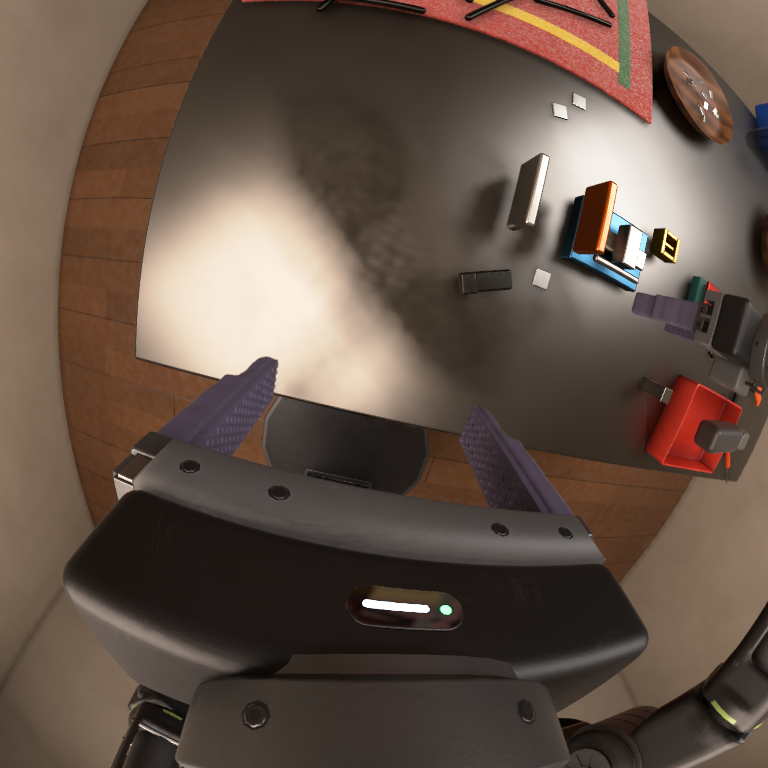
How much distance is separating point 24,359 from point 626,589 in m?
4.225

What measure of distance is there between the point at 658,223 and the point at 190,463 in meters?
0.660

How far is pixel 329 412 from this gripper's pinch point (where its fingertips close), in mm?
908

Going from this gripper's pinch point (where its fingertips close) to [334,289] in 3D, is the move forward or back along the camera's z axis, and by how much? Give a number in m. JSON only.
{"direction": "forward", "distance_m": 0.232}

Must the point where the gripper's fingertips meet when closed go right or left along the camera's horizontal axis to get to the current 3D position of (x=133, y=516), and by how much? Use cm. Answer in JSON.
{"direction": "left", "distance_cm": 3.7}

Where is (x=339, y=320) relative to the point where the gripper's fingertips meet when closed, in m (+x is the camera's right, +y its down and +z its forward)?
(-0.052, -0.093, 0.246)

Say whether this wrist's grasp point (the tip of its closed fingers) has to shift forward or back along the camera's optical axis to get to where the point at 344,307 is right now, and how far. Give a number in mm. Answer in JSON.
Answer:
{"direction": "forward", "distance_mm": 240}

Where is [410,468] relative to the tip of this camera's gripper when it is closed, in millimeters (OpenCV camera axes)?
(100, 288, 970)

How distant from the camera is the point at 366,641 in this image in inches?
1.48

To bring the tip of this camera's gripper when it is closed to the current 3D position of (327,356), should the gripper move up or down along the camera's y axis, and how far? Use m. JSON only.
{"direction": "up", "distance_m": 0.047}

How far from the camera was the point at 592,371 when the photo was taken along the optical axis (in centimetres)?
46.6

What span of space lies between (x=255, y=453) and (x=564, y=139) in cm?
150.6

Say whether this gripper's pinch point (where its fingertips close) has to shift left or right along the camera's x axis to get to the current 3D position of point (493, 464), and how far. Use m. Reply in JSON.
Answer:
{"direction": "right", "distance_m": 0.056}

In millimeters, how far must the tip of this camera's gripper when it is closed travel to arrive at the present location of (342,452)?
975

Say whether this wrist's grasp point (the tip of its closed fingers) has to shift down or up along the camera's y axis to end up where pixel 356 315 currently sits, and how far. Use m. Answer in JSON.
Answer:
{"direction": "up", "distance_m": 0.100}

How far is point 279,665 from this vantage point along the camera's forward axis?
0.102 ft

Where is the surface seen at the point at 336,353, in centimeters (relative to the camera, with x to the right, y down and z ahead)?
(-6.4, -4.1, 44.6)

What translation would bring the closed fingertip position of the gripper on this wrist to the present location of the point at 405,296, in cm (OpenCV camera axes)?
(3.4, -12.3, 23.8)

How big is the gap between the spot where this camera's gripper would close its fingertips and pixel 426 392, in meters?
0.291

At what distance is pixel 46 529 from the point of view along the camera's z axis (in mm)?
1107
